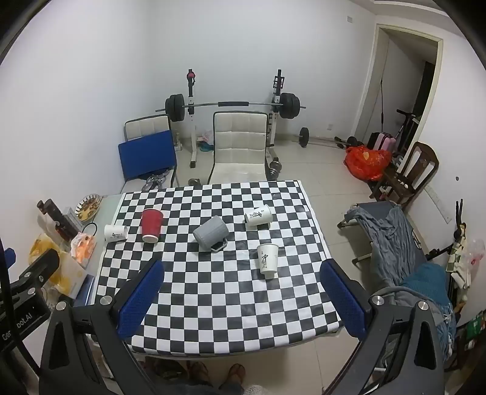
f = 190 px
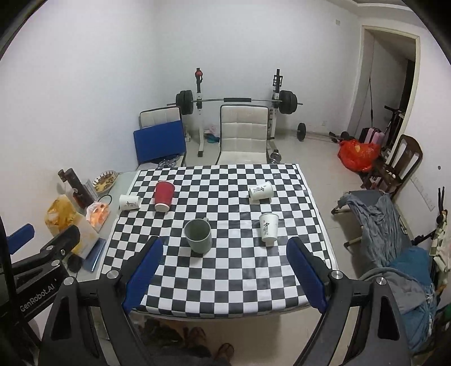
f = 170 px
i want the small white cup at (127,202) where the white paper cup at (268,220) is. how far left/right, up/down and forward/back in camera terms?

Right 577 mm, down 54 mm and back 80 mm.

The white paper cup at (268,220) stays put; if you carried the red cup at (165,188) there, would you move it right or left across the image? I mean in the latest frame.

Right.

